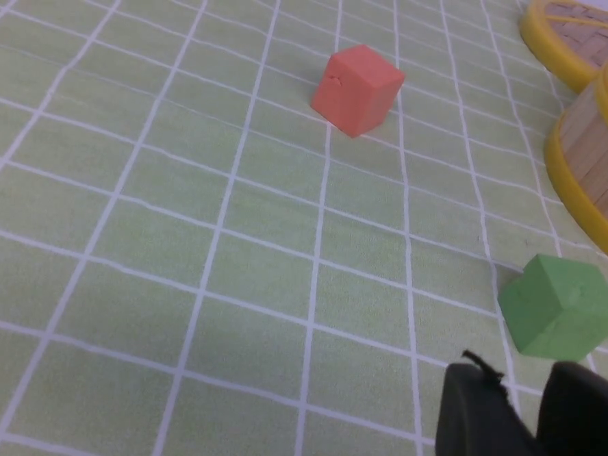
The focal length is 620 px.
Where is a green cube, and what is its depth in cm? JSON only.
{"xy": [560, 307], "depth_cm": 27.1}
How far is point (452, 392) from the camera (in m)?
0.105
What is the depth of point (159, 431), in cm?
20.8
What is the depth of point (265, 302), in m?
0.260
